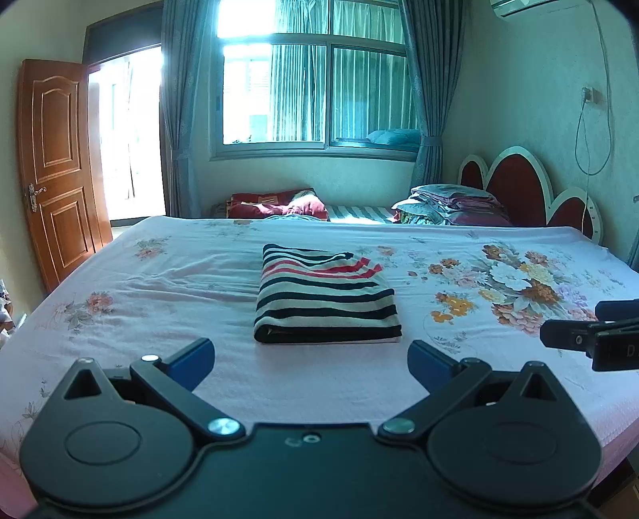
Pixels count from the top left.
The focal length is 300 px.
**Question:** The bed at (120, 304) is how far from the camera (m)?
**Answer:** Roughly 0.46 m.

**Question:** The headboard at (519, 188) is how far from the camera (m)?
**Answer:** Roughly 1.48 m.

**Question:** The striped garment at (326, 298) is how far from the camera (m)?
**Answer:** Roughly 0.46 m.

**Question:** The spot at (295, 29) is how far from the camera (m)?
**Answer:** Roughly 1.72 m.

